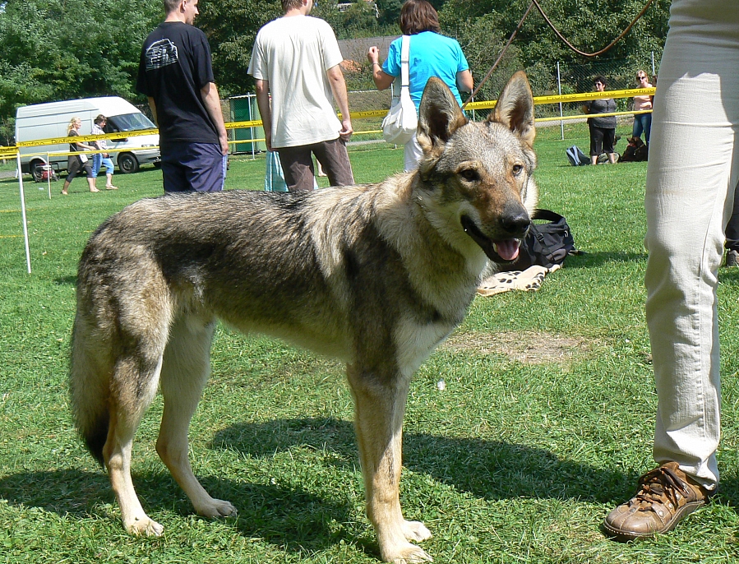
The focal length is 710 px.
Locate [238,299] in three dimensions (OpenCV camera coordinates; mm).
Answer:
(-585, 79, 3151)

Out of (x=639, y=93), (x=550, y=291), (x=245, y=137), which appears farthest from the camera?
(x=245, y=137)

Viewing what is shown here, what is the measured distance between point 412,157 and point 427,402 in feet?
8.94

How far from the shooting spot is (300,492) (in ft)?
11.0

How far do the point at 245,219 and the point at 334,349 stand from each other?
2.34 feet

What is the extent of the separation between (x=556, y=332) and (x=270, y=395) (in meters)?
2.12

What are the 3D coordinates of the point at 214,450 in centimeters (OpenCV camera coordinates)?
(-84, 90, 379)

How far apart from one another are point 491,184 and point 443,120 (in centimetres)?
40

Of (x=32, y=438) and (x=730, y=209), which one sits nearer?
(x=730, y=209)

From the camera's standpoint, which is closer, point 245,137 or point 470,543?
point 470,543

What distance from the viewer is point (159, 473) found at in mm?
3636

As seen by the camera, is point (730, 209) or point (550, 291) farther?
point (550, 291)

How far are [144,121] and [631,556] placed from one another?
29.1 metres

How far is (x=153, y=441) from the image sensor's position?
3964 mm

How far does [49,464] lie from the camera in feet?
12.1

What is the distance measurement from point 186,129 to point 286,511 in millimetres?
3536

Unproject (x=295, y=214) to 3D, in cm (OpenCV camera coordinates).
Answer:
(-34, -30, 321)

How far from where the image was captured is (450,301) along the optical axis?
2.93 meters

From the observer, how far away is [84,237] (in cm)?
1112

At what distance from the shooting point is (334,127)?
5.92 metres

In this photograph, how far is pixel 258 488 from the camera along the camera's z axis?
3429 millimetres

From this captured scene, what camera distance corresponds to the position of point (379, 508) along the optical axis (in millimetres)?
2808

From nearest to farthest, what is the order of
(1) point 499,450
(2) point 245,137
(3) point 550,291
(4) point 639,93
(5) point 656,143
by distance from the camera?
(5) point 656,143
(1) point 499,450
(3) point 550,291
(4) point 639,93
(2) point 245,137
